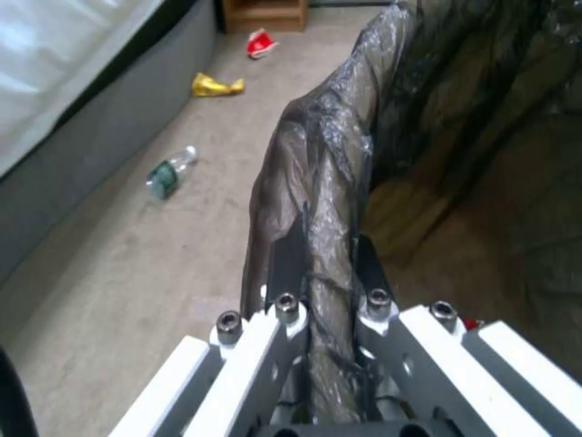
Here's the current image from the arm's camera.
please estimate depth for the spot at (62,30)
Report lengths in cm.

Approximately 51.1 cm

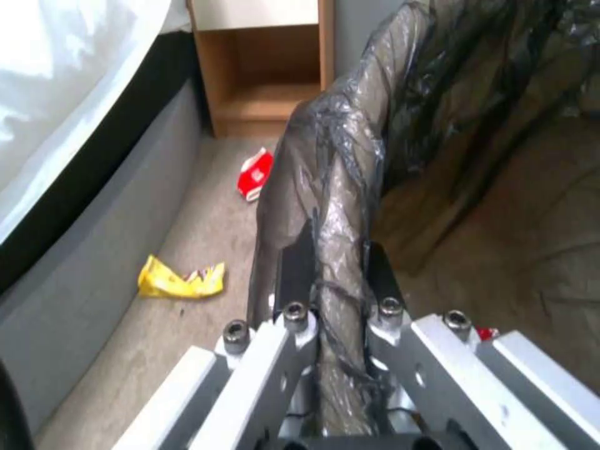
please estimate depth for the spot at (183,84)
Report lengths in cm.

Approximately 92.6 cm

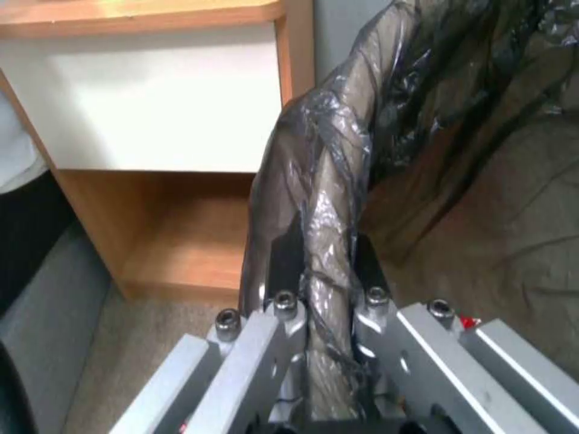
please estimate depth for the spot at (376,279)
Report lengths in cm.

Approximately 10.9 cm

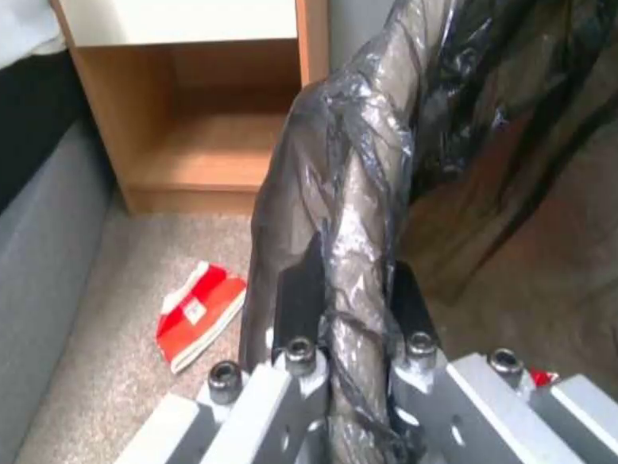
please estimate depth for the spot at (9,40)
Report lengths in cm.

Approximately 53.2 cm

